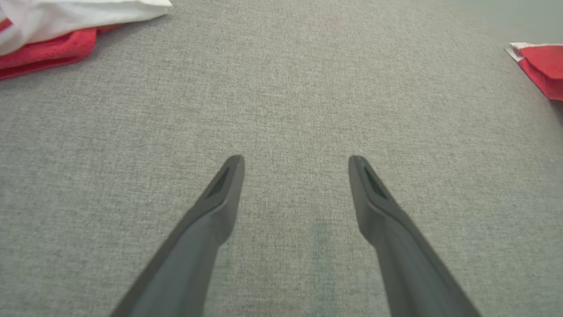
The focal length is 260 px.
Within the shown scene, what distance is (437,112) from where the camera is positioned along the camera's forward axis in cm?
19.0

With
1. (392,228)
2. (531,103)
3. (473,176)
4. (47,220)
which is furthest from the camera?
(531,103)

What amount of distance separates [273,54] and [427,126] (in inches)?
4.78

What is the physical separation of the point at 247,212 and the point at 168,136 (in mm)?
59

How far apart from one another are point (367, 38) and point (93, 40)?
0.204m

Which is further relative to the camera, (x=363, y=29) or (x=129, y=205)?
(x=363, y=29)

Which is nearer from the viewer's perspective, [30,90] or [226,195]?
[226,195]

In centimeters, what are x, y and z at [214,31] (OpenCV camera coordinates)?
(-4.9, -9.3, 18.9)

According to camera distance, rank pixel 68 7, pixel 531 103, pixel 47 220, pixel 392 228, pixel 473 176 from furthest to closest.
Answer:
pixel 531 103 → pixel 473 176 → pixel 68 7 → pixel 47 220 → pixel 392 228

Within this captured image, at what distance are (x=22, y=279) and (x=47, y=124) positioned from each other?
0.073 metres

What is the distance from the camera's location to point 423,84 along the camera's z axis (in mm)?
204

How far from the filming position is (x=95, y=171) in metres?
0.125

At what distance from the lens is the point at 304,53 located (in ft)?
0.642

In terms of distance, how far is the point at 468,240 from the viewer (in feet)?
0.474

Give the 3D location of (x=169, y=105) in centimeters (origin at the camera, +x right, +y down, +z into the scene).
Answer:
(-6.4, -3.0, 14.9)

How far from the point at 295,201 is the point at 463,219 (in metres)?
0.101

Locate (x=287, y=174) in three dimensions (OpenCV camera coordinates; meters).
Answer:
(0.003, 0.009, 0.143)

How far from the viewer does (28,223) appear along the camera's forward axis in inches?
4.35

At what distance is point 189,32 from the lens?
0.184 metres

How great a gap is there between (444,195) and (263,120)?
0.118 m

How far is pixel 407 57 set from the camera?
0.723ft

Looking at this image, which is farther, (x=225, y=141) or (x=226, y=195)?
(x=225, y=141)

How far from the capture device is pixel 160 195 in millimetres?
126
